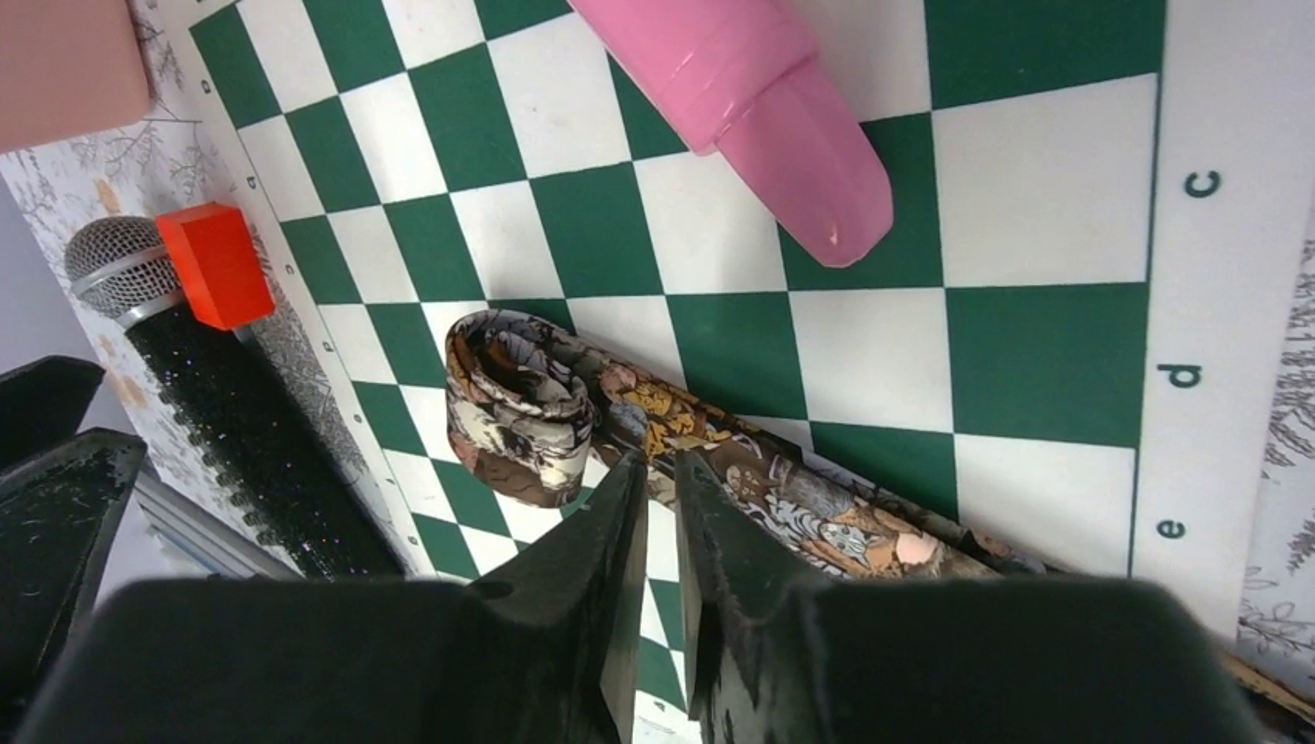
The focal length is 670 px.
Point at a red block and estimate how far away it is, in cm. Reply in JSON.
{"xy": [203, 231], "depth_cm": 28.3}
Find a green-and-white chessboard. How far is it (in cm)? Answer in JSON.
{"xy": [476, 179], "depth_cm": 20.6}
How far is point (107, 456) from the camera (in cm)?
16.3
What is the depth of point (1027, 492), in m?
0.159
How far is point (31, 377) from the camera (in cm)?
18.9
